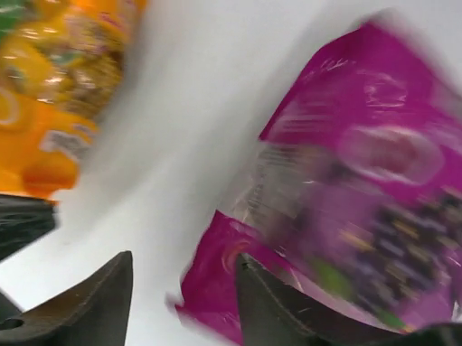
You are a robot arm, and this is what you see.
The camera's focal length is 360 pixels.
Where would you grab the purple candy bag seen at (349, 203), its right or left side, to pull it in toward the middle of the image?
left
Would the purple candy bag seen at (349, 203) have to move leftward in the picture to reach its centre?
yes
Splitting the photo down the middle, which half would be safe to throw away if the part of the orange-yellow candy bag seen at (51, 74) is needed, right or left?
right
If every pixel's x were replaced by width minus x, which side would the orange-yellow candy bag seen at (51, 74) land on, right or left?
right
